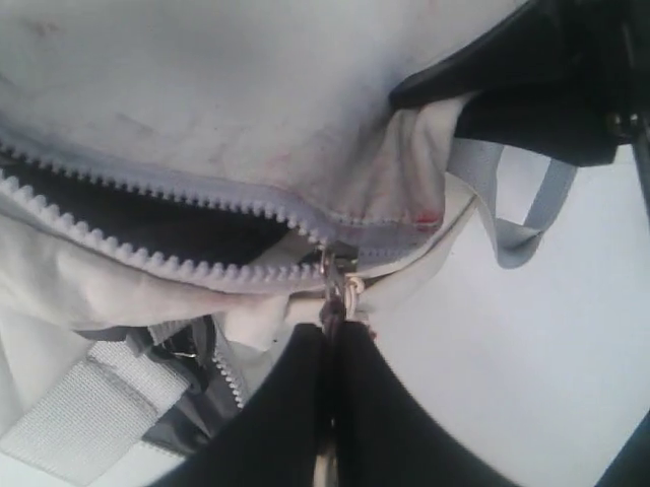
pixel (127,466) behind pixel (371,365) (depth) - 16.0 centimeters
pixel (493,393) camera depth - 32.7 centimeters
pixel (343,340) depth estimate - 10.4 centimeters
